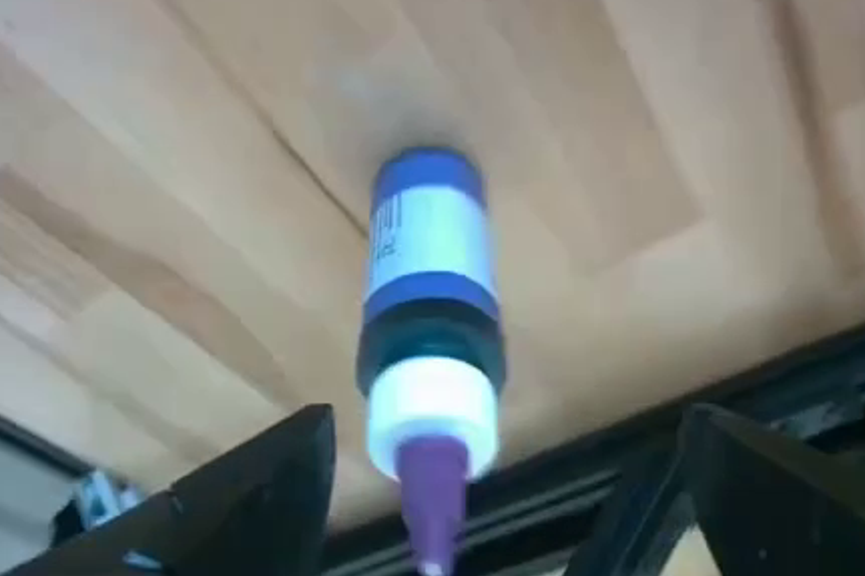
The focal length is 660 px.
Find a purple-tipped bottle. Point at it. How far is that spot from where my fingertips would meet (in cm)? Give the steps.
Where the fingertips would meet: pixel (526, 442), depth ≈ 10.9 cm
Purple-tipped bottle: pixel (432, 354), depth ≈ 12.9 cm
Ahead = object depth - fingertip depth = 12.9 - 10.9 = 2.0 cm
Right of the fingertips ≈ -1.7 cm
Down from the fingertips ≈ -1.4 cm
Total distance = √(ahead² + right² + down²) = √(2.0² + (-1.7)² + (-1.4)²) = 3.0 cm
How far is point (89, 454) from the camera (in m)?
0.28
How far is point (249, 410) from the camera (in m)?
0.26
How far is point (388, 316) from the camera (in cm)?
13.8
